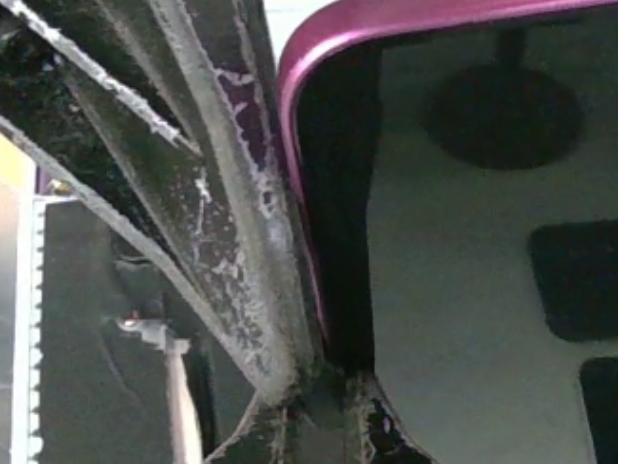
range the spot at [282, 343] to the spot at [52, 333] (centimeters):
28.9
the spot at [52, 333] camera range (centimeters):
37.8
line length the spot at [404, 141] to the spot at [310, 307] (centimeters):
3.3
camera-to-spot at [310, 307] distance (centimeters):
12.7
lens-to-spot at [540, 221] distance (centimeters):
12.2
